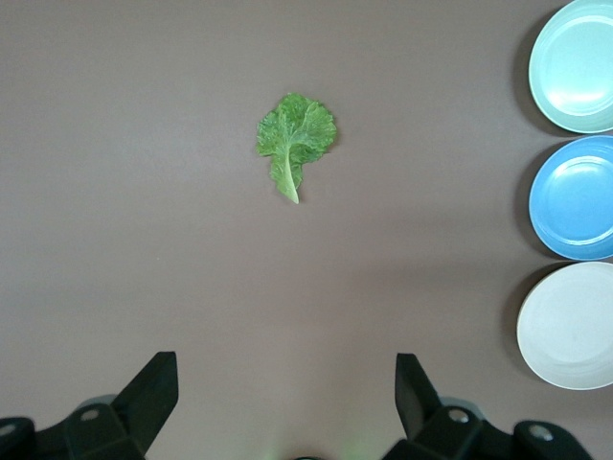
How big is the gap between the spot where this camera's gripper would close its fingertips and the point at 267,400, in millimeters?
580

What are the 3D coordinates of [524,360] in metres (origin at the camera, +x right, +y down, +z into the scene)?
(0.382, 0.225, 0.654)

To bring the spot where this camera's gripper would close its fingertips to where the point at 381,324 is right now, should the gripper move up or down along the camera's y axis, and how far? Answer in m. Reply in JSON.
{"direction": "down", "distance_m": 0.097}

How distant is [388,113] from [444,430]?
0.566 m

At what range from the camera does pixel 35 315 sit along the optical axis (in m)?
0.678

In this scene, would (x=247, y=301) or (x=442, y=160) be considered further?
(x=247, y=301)

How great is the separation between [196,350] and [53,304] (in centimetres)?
27.6

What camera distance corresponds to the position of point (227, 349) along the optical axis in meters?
0.673

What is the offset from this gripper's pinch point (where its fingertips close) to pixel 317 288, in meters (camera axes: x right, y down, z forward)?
(0.024, 0.033, 0.484)

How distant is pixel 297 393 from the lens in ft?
2.235

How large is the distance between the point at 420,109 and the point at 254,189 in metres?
0.301

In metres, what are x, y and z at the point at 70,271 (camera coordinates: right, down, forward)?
(-0.430, 0.067, 0.662)

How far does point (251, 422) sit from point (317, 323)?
9.20 inches

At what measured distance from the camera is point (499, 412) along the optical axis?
670 mm

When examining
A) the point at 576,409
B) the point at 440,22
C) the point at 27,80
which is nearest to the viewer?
the point at 440,22

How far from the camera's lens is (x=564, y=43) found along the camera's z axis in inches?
22.01

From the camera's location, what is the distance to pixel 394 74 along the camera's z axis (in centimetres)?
58.9

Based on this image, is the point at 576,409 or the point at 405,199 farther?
the point at 576,409

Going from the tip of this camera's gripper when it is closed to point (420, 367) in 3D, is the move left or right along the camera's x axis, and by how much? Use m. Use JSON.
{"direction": "right", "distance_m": 0.051}

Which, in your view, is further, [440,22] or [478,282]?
[478,282]

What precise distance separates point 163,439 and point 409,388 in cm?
74.4

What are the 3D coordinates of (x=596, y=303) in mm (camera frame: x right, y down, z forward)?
(486, 117, 624)

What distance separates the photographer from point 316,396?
68.1cm

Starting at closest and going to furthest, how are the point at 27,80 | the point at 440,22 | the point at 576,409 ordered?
the point at 440,22, the point at 27,80, the point at 576,409

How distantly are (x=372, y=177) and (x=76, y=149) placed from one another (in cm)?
50.4

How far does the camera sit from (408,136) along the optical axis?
23.74 inches

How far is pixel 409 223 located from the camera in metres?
0.625
